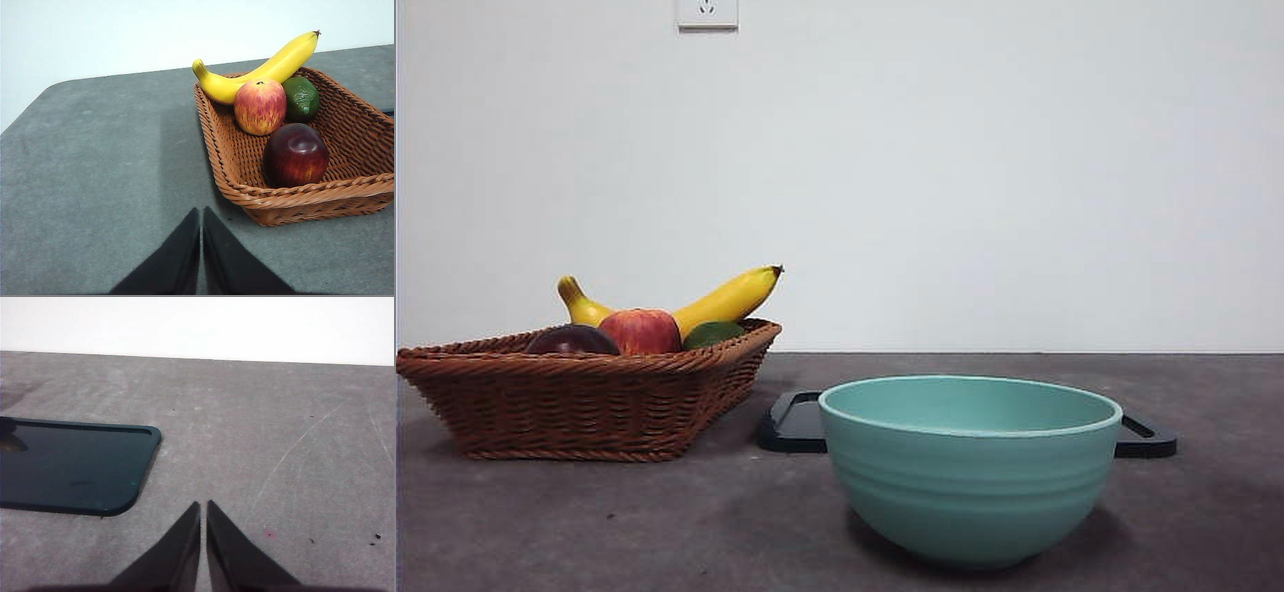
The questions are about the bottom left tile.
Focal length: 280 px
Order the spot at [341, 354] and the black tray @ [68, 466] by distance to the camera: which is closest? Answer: The black tray @ [68, 466] is nearer the lens.
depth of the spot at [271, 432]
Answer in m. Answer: About 0.406 metres.
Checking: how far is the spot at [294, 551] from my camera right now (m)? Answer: The depth is 0.240 metres.
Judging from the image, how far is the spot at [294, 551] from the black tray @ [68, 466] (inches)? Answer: Roughly 10.3 inches.
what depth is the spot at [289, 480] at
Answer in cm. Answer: Its depth is about 31.8 centimetres.
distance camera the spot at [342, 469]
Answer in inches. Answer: Around 13.3 inches.
